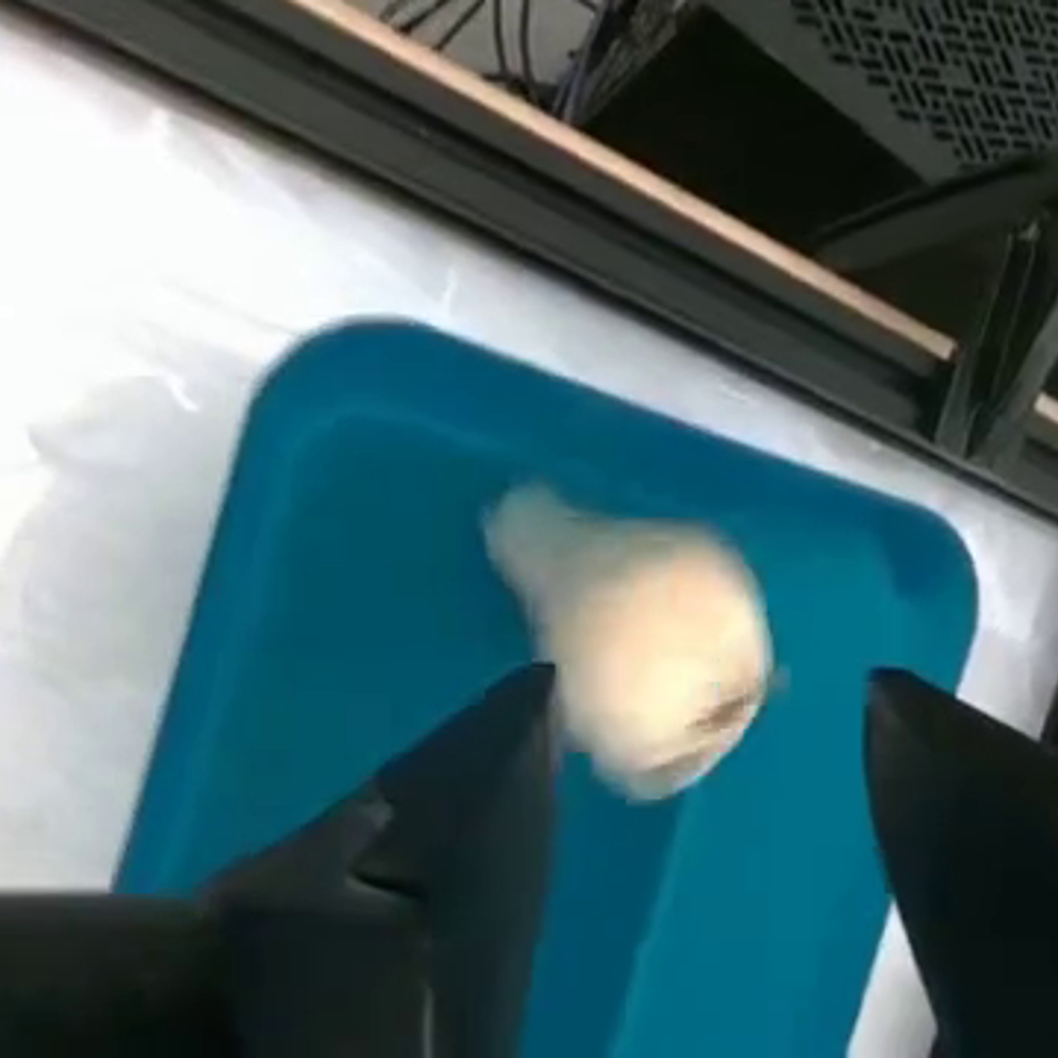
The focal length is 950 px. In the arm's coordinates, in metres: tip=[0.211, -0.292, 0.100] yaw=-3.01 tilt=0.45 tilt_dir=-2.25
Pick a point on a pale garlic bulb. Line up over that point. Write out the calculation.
Pale garlic bulb: at (633, 662)
Going straight down, the gripper lands at: (521, 596)
Offset right in the image ≈ 0.011 m
Offset up in the image ≈ -0.008 m
Image right, in the arm's axes = (cos(yaw), sin(yaw)) = (cos(-3.01), sin(-3.01)) = (-0.991, -0.131)
Image up, in the arm's axes = (-sin(yaw), cos(yaw)) = (0.131, -0.991)
Move = offset right * image right + offset up * image up = 0.011 * (-0.991, -0.131) + (-0.008) * (0.131, -0.991) = (-0.012, 0.006) m
New position = tip + move = (0.211, -0.292) + (-0.012, 0.006) = (0.199, -0.286) m
Length of the move = sqrt((-0.012)^2 + 0.006^2) = 0.013 m
Already lined up (within 0.02 m)? 0.013 < 0.02, so yes
